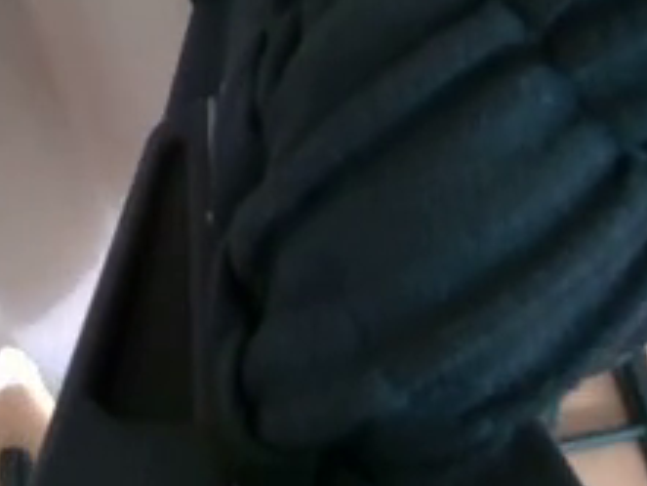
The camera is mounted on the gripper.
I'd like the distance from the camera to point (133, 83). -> about 67.2 cm
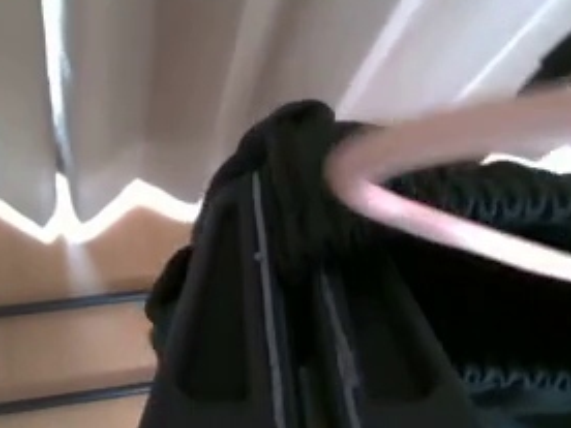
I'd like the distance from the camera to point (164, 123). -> about 100.3 cm
